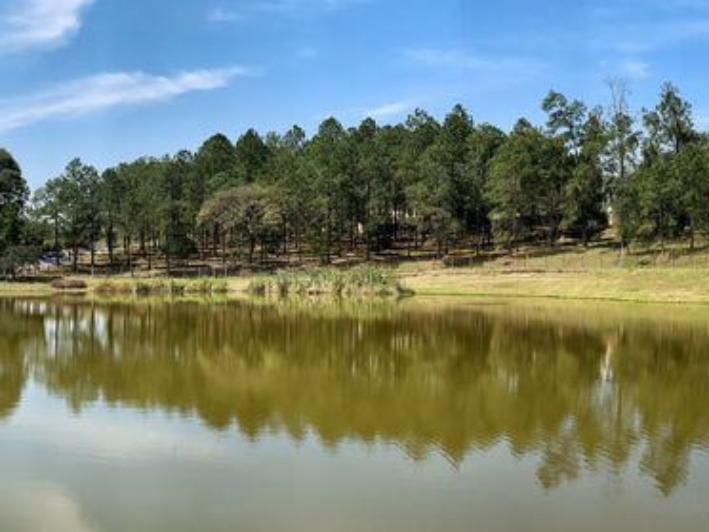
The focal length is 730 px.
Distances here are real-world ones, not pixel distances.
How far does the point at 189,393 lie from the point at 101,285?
57.5 meters

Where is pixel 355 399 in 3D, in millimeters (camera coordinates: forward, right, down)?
(19337, 44, 3509)

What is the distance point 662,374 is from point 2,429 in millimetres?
18423

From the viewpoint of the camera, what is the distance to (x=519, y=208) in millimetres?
78293

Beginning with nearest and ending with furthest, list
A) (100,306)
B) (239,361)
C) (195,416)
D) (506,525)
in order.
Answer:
(506,525)
(195,416)
(239,361)
(100,306)

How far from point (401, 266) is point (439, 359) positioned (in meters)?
52.6

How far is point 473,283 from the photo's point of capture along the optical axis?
6372cm

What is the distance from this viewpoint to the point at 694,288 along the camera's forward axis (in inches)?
2020

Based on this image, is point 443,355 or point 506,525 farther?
point 443,355

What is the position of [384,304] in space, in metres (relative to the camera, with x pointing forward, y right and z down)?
(53.33, 2.20, 2.77)

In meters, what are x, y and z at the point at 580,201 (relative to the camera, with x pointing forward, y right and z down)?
(76.53, 23.93, -6.85)

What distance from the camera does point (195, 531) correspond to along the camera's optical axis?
10.5m

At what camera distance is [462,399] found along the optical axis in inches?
761

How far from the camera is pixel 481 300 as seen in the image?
55813 millimetres

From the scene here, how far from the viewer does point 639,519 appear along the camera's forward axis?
10544mm

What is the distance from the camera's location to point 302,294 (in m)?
64.8

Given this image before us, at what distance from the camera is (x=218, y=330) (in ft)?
121

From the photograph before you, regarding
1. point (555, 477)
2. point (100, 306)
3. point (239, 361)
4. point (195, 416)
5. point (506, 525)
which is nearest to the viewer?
point (506, 525)

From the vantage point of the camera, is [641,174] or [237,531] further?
[641,174]

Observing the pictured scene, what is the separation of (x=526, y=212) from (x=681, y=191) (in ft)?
55.4

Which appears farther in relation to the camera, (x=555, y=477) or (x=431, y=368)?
(x=431, y=368)

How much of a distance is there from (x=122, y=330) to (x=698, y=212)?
175 feet

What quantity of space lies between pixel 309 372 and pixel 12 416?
8.76 meters
